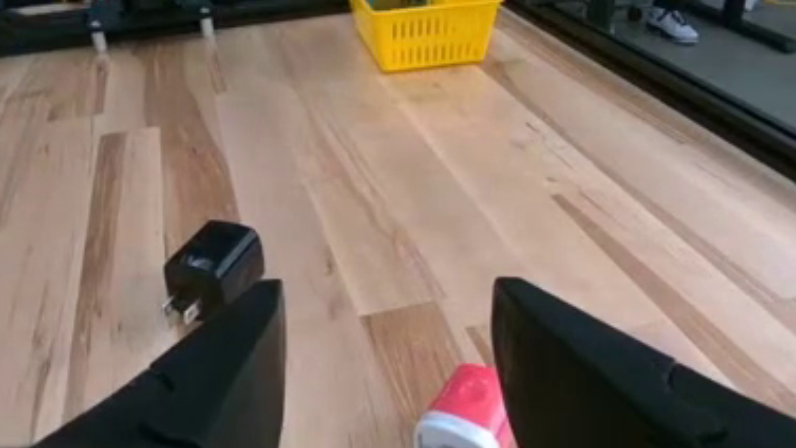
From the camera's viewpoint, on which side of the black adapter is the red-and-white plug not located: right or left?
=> left
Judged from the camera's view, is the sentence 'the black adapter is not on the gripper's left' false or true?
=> false
